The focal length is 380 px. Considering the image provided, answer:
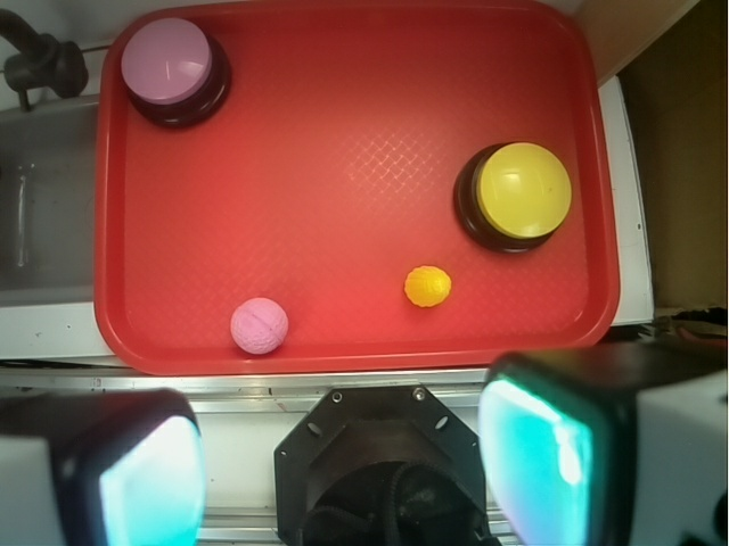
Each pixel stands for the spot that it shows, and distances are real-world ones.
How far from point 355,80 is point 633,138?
0.25 meters

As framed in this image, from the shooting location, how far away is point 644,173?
30.5cm

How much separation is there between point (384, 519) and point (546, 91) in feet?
1.13

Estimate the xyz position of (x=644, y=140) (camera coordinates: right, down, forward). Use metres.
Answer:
(0.259, -0.120, 0.304)

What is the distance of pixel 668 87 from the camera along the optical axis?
281 millimetres

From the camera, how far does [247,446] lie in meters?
0.28

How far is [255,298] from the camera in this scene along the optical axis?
0.905 feet

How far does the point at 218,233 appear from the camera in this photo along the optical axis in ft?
0.97

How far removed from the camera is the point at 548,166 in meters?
0.27

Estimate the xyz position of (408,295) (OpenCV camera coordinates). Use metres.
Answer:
(0.047, 0.013, 0.288)

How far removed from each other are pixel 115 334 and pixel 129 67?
0.20 m

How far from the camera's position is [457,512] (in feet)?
0.67

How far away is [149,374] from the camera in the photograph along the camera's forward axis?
28.6 cm

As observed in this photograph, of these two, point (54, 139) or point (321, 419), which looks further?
point (54, 139)

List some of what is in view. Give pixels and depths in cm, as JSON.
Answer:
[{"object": "pink ball", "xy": [259, 325], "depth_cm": 26.3}, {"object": "tray", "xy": [341, 171], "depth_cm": 30.1}]

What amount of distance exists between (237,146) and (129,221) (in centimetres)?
10.6
